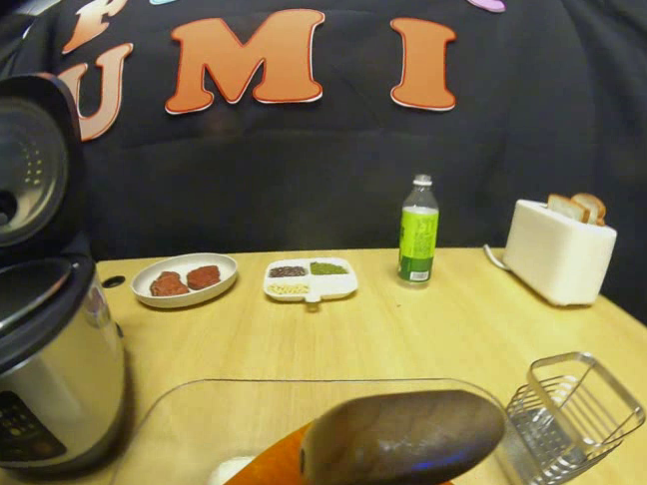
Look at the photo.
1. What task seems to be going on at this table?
It looks like a robot or hand-held gripper is being used for a food preparation task.
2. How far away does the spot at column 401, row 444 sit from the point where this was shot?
47 mm
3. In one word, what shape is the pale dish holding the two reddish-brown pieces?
Oval
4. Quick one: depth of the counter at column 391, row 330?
403 mm
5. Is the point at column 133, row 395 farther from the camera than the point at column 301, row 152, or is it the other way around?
The point at column 301, row 152
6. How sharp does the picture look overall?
Slightly soft and grainy
